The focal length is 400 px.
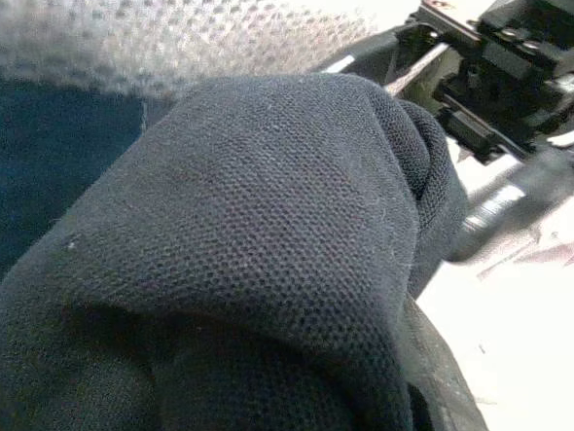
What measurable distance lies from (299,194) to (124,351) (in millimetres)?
44

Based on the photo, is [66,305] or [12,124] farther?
[12,124]

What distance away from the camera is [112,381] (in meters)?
0.071

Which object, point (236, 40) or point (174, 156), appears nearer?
point (174, 156)

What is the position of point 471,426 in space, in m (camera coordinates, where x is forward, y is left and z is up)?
(0.061, -0.029, -0.033)

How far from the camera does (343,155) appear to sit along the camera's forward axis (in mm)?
69

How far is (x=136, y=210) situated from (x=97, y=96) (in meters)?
0.130

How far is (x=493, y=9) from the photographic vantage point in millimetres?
142

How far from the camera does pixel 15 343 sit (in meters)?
0.069

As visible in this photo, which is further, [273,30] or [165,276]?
[273,30]

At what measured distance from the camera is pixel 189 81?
0.186 meters

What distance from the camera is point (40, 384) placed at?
71mm

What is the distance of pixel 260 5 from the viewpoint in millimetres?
168

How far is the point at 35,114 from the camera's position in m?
0.162

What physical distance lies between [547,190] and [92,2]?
15.5cm

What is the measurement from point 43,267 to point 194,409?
35 millimetres

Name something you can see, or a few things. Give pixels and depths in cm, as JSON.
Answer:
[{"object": "cloth", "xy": [259, 254], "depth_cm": 5.5}]

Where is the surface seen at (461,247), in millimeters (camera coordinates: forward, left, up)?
(108, -47, -9)
